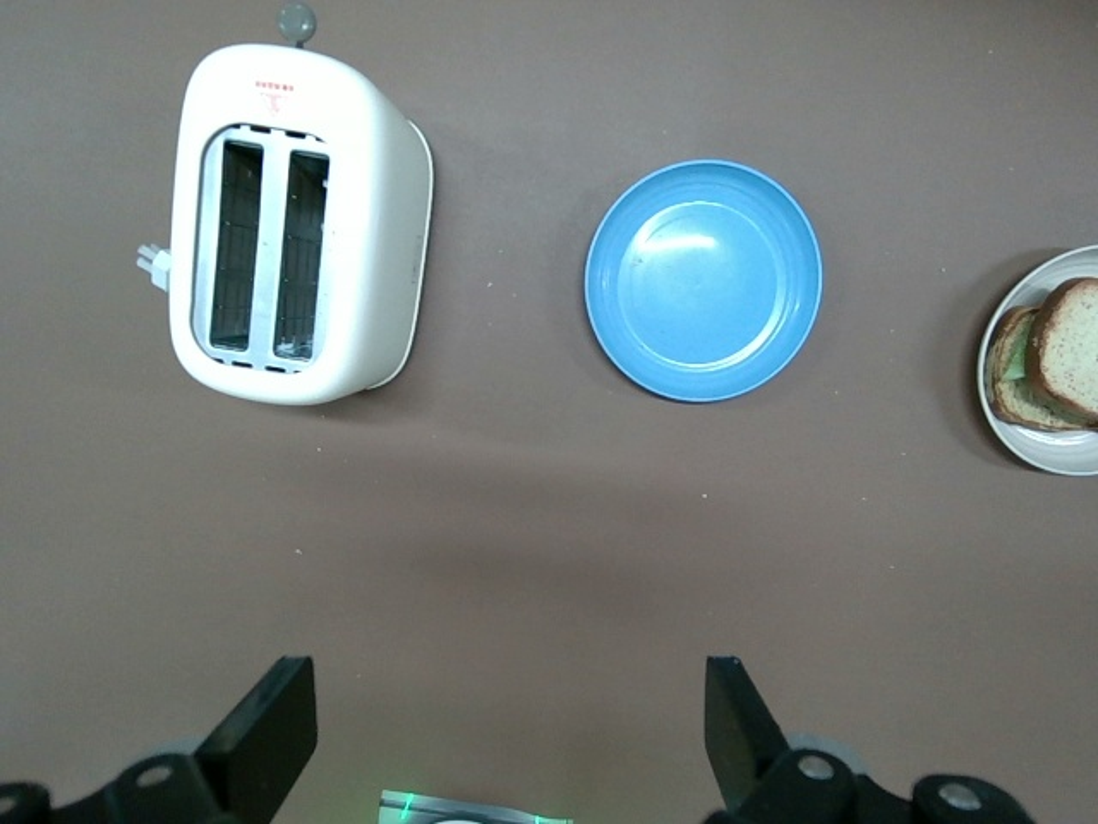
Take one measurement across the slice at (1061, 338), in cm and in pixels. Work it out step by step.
Actual span: about 9.5 cm
Edges: (1061, 285), (1061, 405)
Span in the image = 405 - 285 = 120 px
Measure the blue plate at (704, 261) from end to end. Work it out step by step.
Actual span: about 19.8 cm
Edges: (703, 160), (703, 400)
Span in the image = 400 - 160 = 240 px
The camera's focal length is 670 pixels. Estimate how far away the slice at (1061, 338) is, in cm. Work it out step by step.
Depth = focal length * actual span / span in the image = 670 * 9.5 / 120 = 53.0 cm
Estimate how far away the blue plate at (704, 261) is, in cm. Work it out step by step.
Depth = focal length * actual span / span in the image = 670 * 19.8 / 240 = 55.3 cm
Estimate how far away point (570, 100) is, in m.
0.549
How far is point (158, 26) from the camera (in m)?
0.542
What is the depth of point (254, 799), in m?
0.121
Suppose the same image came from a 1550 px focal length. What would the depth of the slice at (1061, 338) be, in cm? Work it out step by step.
Depth = focal length * actual span / span in the image = 1550 * 9.5 / 120 = 122.7 cm
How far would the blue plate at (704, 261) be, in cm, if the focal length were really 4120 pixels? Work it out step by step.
Depth = focal length * actual span / span in the image = 4120 * 19.8 / 240 = 339.9 cm
